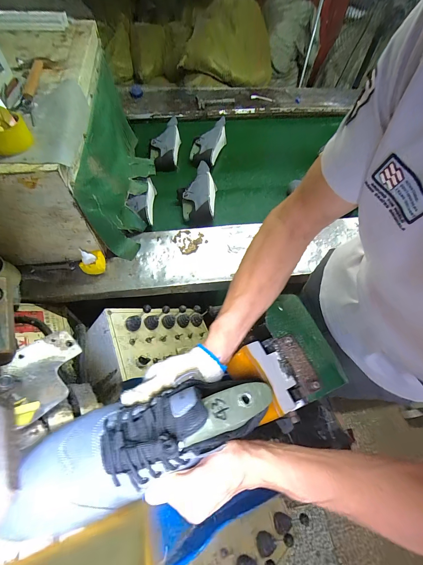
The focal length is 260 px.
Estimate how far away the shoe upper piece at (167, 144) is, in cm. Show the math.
Endpoints: (174, 116), (164, 172)
Physical size ~ 25.8 cm
Size in pixels = sqrt((174 - 164)**2 + (172 - 116)**2) = 57 px
Depth = focal length * physical size / size in pixels = 260 * 25.8 / 57 = 117.7 cm
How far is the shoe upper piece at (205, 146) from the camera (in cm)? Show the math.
Endpoints: (224, 117), (196, 165)
Physical size ~ 25.7 cm
Size in pixels = sqrt((224 - 196)**2 + (165 - 117)**2) = 56 px
Depth = focal length * physical size / size in pixels = 260 * 25.7 / 56 = 119.3 cm
